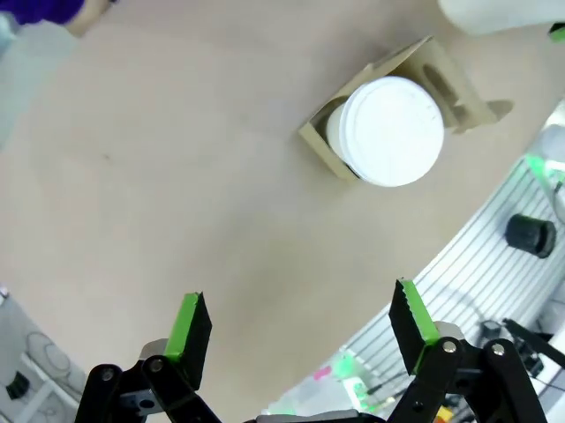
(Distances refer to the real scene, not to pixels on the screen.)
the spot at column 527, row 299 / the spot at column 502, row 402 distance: 0.839 meters
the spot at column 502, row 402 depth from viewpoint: 0.066 meters
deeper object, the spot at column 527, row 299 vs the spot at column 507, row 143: The spot at column 527, row 299
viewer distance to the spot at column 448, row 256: 0.597 meters
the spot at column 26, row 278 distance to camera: 0.404 meters
